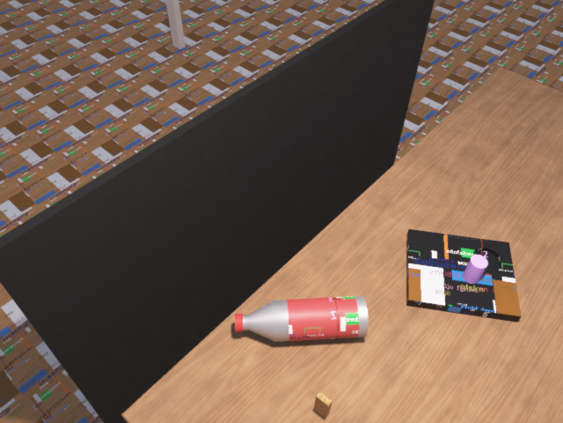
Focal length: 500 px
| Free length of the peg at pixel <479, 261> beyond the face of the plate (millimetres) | 50 |
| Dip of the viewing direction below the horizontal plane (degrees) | 49 |
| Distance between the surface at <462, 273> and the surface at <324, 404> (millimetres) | 373 |
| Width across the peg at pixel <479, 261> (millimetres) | 30 |
